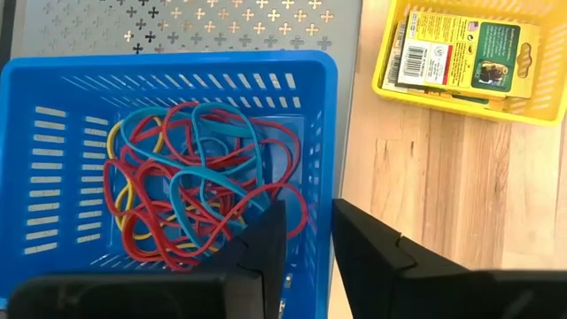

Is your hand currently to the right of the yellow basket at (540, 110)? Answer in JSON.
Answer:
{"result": false}
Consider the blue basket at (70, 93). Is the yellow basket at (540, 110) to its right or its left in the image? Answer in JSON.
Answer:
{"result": "right"}
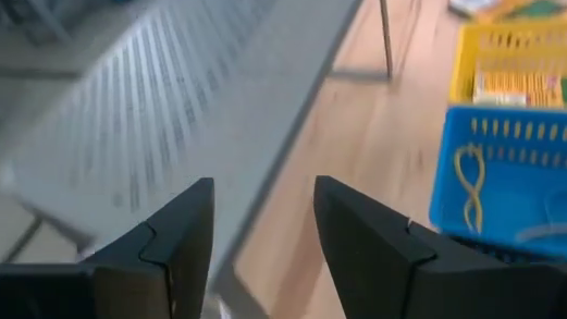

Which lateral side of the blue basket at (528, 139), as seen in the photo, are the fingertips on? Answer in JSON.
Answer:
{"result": "left"}
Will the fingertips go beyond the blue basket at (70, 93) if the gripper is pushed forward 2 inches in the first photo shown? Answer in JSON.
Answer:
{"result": false}
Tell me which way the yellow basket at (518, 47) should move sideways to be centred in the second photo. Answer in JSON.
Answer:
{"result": "left"}
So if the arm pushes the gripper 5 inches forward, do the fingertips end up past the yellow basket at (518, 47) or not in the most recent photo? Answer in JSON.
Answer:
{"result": false}
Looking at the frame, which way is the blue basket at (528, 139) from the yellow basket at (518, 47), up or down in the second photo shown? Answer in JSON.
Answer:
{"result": "down"}
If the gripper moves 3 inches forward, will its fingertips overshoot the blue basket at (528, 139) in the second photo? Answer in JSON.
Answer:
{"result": false}
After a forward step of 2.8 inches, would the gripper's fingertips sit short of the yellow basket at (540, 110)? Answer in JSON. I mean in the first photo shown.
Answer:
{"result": true}
